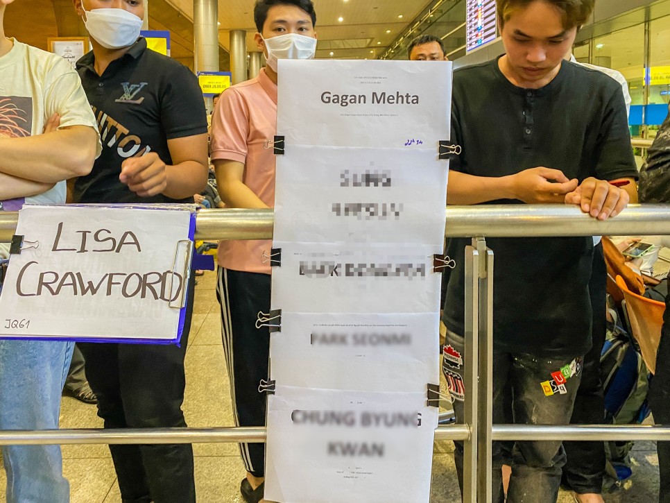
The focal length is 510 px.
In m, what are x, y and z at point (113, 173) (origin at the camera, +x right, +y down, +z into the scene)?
(-0.59, -0.21, 1.36)

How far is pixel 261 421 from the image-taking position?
1.62 meters

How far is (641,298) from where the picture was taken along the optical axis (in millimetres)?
1399

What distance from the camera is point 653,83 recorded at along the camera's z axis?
5629 mm

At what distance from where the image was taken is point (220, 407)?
2.58 metres

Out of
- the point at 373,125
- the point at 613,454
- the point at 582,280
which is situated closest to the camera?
the point at 373,125

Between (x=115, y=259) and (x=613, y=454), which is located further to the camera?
(x=613, y=454)

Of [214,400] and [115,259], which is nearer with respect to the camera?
[115,259]

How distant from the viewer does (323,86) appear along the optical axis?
2.73ft

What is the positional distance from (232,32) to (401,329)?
1655 centimetres

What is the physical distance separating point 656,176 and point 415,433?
806mm

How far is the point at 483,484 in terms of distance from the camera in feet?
3.14

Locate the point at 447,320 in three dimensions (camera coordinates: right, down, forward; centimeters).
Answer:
(29, 18, 134)

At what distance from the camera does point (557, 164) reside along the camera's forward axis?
1229 mm

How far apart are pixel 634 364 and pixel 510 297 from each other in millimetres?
1022

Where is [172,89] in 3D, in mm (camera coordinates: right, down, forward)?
(-427, -427, 1343)

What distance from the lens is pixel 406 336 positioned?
88cm

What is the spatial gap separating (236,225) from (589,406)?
1.57 meters

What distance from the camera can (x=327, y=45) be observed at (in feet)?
56.5

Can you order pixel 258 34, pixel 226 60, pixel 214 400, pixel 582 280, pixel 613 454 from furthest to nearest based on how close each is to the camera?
pixel 226 60
pixel 214 400
pixel 613 454
pixel 258 34
pixel 582 280

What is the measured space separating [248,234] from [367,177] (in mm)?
236

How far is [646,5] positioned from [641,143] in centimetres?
253

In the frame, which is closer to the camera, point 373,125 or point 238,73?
point 373,125
